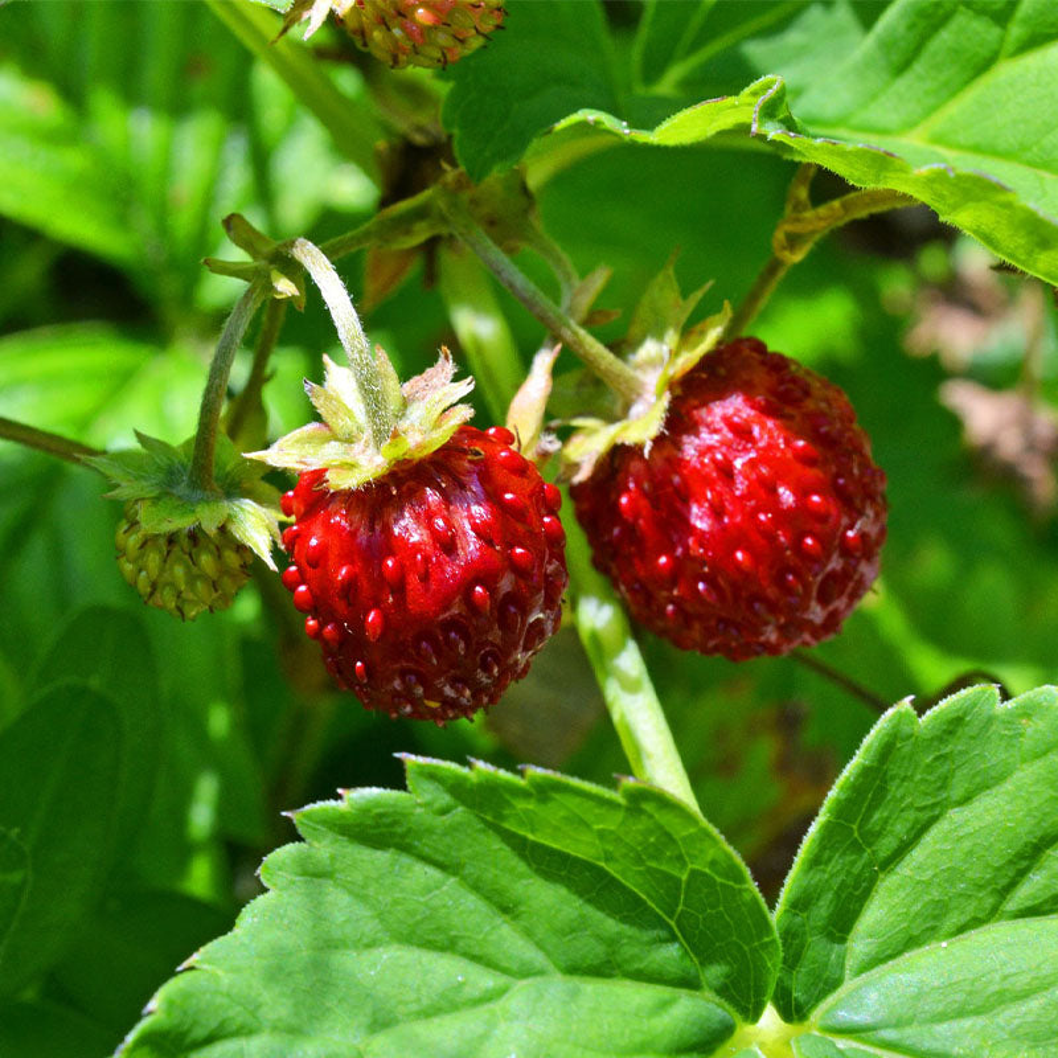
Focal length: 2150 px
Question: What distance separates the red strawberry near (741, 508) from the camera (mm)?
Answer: Around 104mm

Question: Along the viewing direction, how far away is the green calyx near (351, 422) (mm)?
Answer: Around 97mm

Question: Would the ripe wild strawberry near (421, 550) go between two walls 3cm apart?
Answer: Yes

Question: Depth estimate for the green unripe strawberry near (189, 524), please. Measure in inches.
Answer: Around 3.9in

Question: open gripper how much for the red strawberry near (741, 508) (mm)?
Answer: Around 14mm

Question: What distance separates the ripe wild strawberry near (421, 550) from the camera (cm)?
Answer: Around 9.6cm

